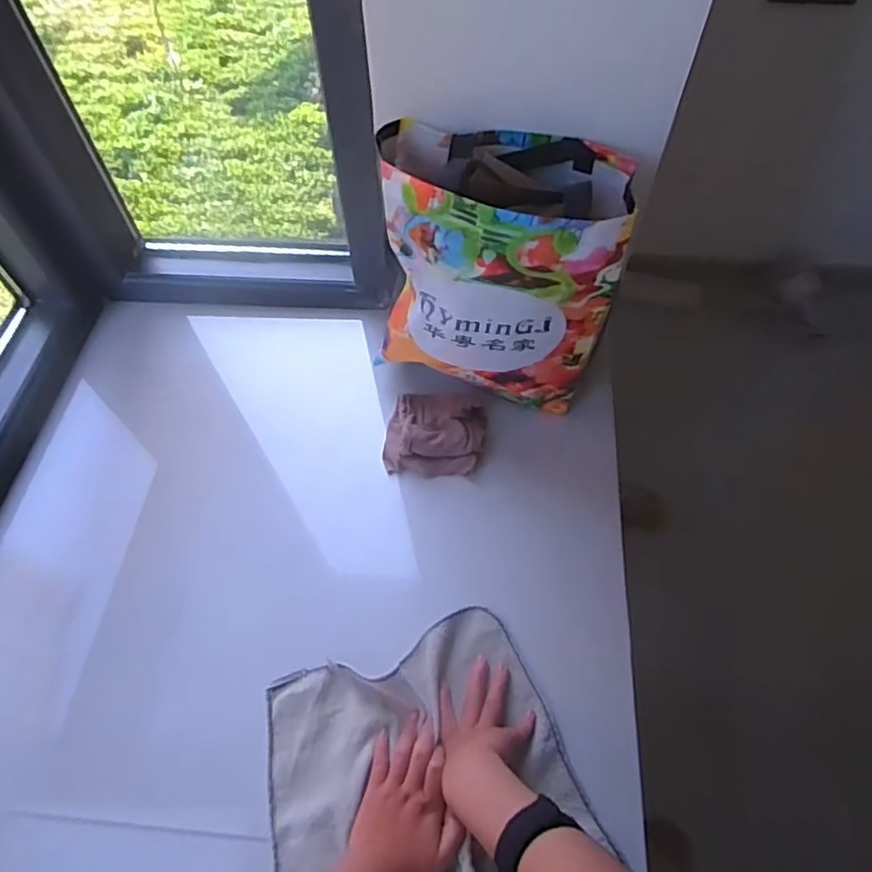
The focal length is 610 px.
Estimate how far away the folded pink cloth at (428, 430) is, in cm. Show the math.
Edge pixels: (385, 435), (486, 435)
Actual size ≈ 13.5 cm
Size in pixels = 486 - 385 = 101 px
Depth = focal length × actual size / size in pixels = 610 × 13.5 / 101 = 81.5 cm
